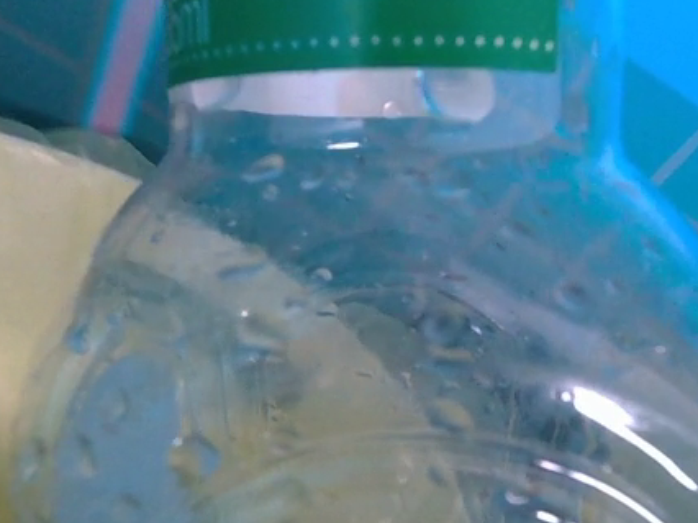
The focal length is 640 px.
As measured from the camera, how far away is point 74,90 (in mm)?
234

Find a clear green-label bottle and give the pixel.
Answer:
(408,387)

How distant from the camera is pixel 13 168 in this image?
0.616 feet

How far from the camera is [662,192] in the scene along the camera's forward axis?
8.17 inches

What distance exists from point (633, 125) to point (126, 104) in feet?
0.566

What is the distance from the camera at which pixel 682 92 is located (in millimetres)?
189

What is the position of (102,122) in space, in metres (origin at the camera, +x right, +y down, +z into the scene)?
(-0.089, -0.050, 0.239)

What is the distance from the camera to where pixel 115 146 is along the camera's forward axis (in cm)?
23.5

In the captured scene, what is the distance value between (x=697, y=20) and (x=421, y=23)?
0.162m

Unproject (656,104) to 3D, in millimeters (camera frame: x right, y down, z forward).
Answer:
(95, -49, 193)

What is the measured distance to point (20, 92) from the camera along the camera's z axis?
0.239 meters

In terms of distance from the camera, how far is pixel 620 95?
0.638 ft

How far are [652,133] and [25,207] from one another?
0.634 ft

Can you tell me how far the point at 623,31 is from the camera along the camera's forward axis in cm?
18.4
